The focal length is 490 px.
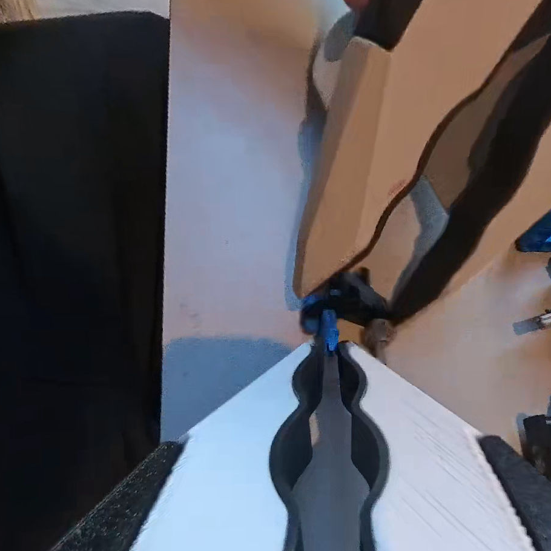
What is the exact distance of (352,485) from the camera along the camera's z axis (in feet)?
0.47

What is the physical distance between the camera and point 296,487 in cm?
14.1

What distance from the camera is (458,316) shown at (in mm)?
170

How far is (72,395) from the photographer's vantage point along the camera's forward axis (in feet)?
0.79

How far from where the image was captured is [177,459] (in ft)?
0.29

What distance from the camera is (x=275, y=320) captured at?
0.17 m

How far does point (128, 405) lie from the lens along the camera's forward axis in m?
0.25

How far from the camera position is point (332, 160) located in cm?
12.6
